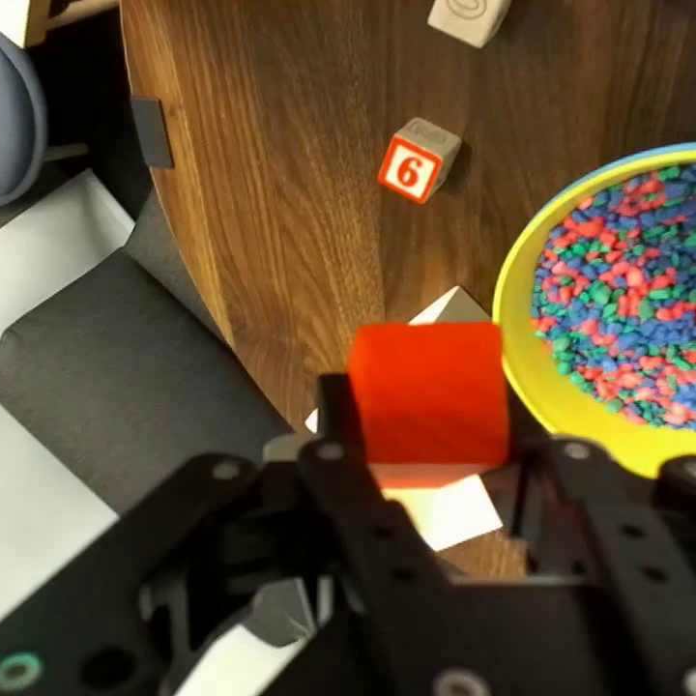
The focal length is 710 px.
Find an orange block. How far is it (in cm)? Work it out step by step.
Pixel: (426, 375)
Opposite edges: (358, 409), (506, 397)
Size in the image = √((506 - 358)² + (409 - 397)²) = 148 px
Physical size ≈ 3.1 cm
Distance from the camera = focal length × physical size / size in the image = 710 × 3.1 / 148 = 14.9 cm
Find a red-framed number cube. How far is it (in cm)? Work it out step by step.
Pixel: (421, 151)
Opposite edges: (401, 193), (434, 125)
Size in the image = √((434 - 401)² + (193 - 125)²) = 76 px
Physical size ≈ 4.1 cm
Distance from the camera = focal length × physical size / size in the image = 710 × 4.1 / 76 = 38.3 cm
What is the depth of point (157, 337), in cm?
152.9
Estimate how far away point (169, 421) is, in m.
1.490
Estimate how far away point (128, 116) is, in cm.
183.2
